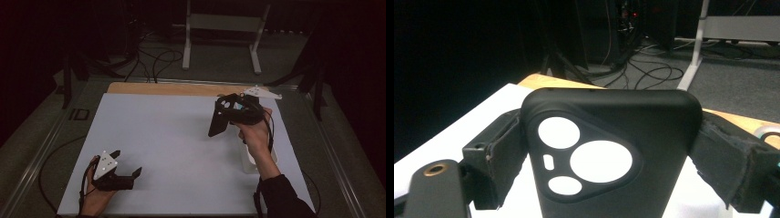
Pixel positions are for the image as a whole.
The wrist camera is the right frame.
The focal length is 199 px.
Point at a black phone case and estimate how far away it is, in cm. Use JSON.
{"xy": [608, 163], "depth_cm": 9.1}
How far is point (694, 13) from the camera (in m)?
1.707
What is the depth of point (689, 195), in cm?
27.7
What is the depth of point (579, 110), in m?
0.080
